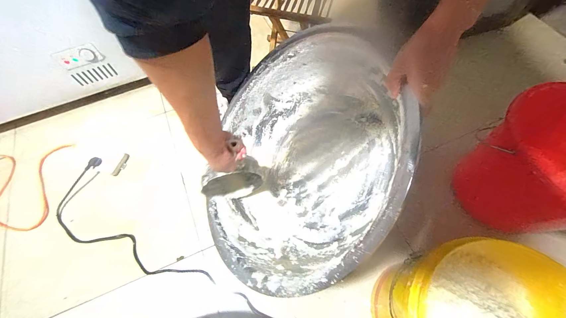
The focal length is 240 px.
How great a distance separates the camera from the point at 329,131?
72.9cm

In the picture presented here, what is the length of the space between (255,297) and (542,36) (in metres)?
1.693

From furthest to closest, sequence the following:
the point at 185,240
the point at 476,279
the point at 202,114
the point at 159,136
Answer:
the point at 159,136
the point at 185,240
the point at 476,279
the point at 202,114

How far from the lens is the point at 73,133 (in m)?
0.982

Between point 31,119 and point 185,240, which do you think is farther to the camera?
point 31,119

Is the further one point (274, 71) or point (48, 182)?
point (48, 182)

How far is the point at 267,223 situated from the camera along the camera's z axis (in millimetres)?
766

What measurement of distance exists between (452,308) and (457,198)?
54.3 cm

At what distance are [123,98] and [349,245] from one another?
42.42 inches

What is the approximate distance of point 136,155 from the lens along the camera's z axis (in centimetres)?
93.7

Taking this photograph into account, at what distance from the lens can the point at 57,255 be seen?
76.8 cm

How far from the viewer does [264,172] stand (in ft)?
2.832

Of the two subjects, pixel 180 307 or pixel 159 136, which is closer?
pixel 180 307

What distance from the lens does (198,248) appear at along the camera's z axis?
0.781 metres

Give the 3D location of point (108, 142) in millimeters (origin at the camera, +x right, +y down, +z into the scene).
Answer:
(-689, -66, 958)

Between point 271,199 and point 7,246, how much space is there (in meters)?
0.862

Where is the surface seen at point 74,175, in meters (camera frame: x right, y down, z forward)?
(-0.746, 0.058, 0.871)

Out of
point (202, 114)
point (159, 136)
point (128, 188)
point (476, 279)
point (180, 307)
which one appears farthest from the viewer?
point (159, 136)

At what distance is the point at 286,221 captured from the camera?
74.5 cm

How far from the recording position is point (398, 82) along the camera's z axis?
0.419 m

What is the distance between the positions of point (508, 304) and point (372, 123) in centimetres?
43.2

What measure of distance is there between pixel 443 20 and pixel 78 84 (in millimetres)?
1192

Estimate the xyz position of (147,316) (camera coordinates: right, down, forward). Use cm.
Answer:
(-37.7, 43.8, 67.6)
